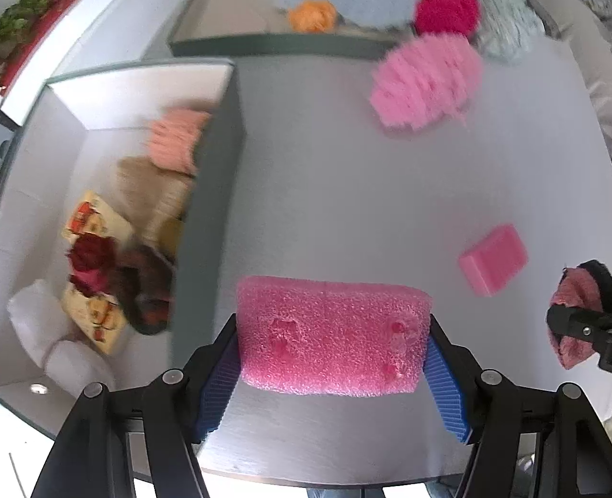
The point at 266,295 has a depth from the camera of 101 mm.
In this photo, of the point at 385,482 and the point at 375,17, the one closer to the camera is the point at 385,482.
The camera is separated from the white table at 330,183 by 261 mm.
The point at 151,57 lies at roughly 271 mm from the camera.
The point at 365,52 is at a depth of 282 mm.
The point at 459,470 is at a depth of 210 mm.
